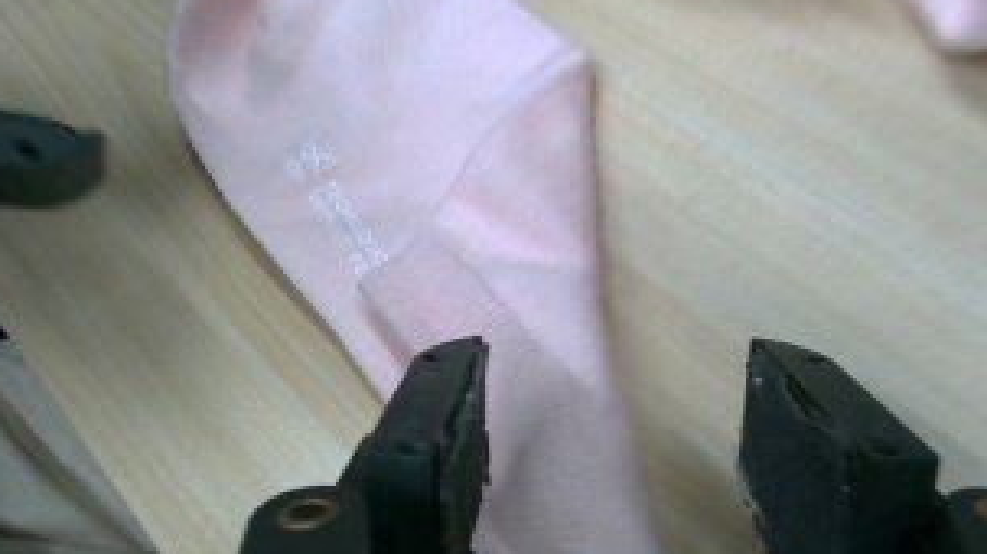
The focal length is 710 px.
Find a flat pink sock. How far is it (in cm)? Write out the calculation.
Location: (434, 239)
Edges: (340, 341), (595, 167)
Apparent size = sqrt((595 - 340)^2 + (341 - 167)^2) = 309 px
Real size: about 6.3 cm
Depth = focal length * real size / apparent size = 710 * 6.3 / 309 = 14.5 cm
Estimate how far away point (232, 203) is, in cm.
16.2
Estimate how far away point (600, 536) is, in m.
0.119
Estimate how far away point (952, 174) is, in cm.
12.8
